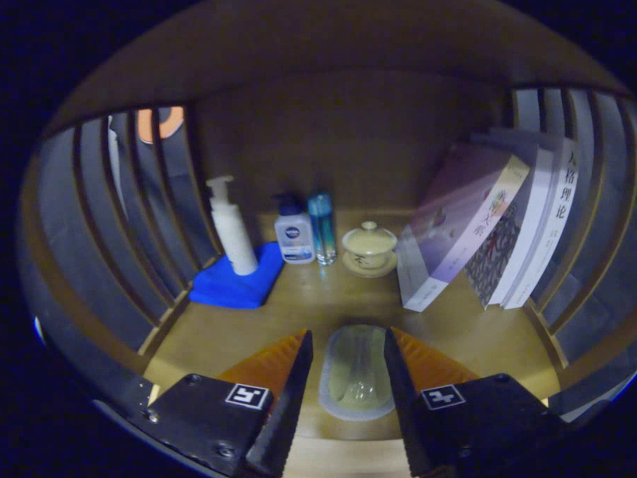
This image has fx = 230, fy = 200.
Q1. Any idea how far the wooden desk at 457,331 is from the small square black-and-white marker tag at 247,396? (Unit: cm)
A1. 24.8 centimetres

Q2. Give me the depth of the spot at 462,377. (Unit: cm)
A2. 6.6 centimetres

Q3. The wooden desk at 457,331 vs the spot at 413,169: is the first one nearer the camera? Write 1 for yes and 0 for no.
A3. 1

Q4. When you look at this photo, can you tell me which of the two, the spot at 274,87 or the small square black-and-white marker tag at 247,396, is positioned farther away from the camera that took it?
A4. the spot at 274,87

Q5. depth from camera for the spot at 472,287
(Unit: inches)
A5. 10.5 inches

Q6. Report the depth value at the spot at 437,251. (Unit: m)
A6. 0.227 metres

